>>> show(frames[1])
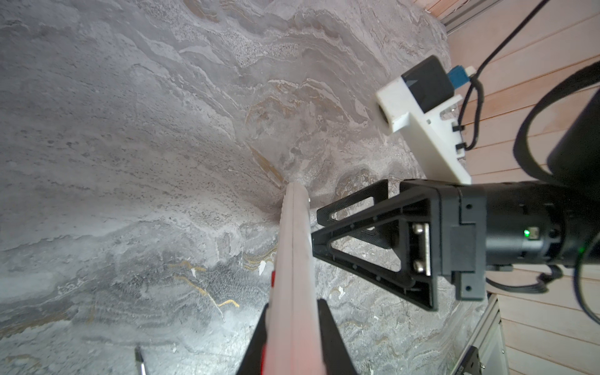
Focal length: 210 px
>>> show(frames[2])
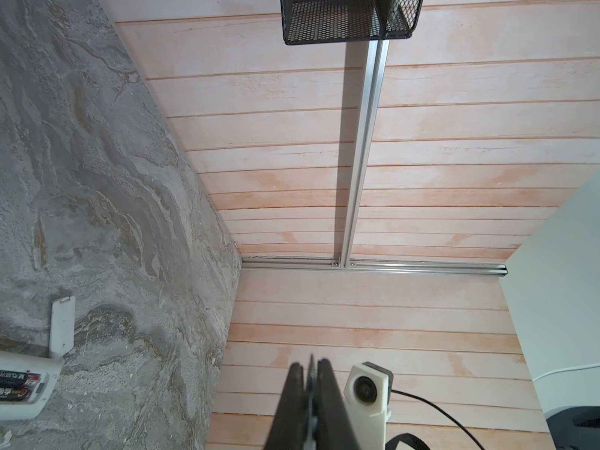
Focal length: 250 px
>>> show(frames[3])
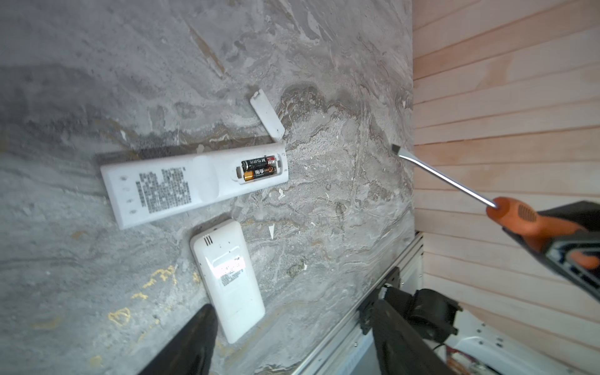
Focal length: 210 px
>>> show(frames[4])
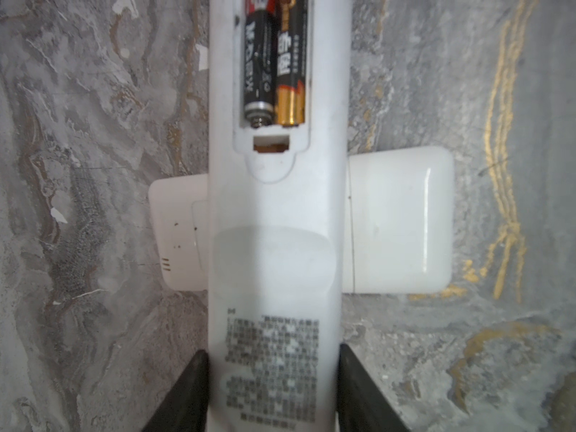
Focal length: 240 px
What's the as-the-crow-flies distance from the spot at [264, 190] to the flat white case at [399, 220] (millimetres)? 52
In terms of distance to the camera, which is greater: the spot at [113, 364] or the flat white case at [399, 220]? spot at [113, 364]
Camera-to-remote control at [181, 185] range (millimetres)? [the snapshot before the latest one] 193
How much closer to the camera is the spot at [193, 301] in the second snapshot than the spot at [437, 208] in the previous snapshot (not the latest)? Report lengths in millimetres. 104
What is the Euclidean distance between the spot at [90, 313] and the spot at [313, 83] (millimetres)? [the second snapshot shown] 466
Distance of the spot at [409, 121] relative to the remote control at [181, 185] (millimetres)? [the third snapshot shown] 613
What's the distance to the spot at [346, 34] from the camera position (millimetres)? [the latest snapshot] 78
